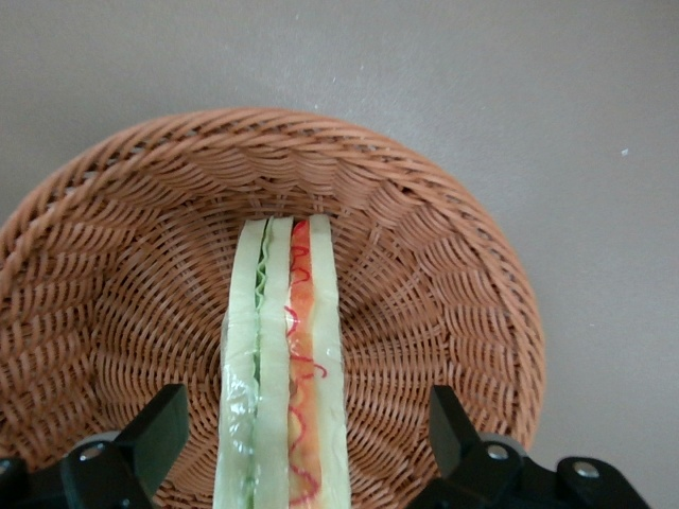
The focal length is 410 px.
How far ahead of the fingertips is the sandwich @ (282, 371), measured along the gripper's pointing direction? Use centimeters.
0.8 centimeters
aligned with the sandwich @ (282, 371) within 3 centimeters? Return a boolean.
True
